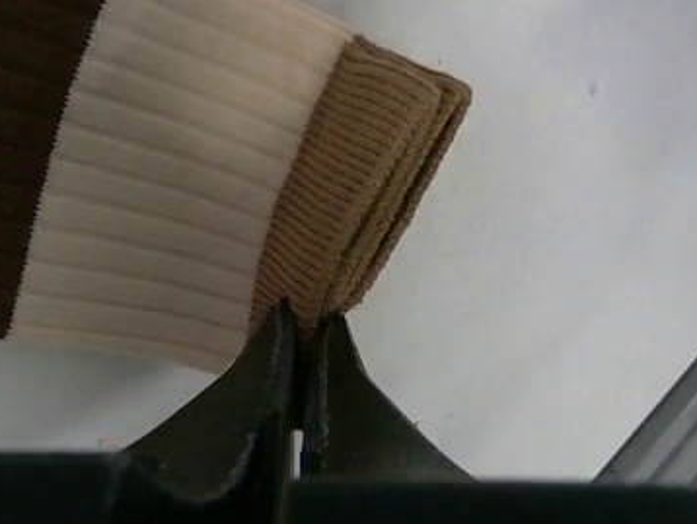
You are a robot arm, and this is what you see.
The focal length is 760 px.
Please compute the straight-line distance between the spot at pixel (x=36, y=341) and the spot at pixel (x=183, y=94). Measure in mm.
55
Please compute the straight-line distance between the spot at pixel (x=49, y=312) and the spot at pixel (x=277, y=18). Measure in mm.
72
Please compute the straight-line distance between the spot at pixel (x=392, y=57) and the spot at pixel (x=82, y=221). Measure in mm.
67
Is distance camera to the spot at pixel (x=49, y=312) smaller than 220mm? Reply YES or NO.
YES
Which object lies further away from the lens, the spot at pixel (x=413, y=474) or the spot at pixel (x=82, y=221)?
spot at pixel (x=82, y=221)
